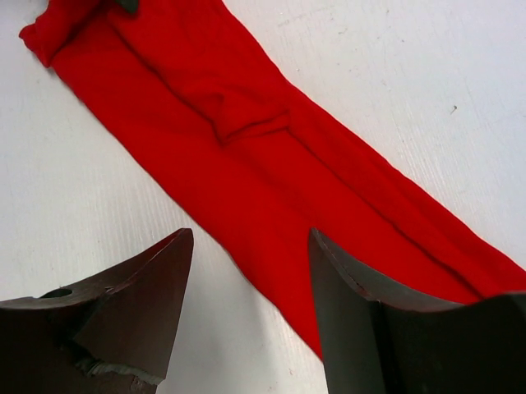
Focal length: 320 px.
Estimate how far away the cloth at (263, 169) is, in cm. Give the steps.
Real size ≈ 14.9 cm
Endpoints: (208, 232), (319, 107)
Size in pixels = √((319 − 208)² + (232 − 107)²) = 167 px
Distance = focal length × real size / size in pixels = 320 × 14.9 / 167 = 28.6 cm
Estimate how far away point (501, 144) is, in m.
0.32
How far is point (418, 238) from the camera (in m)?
0.29
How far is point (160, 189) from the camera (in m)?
0.30
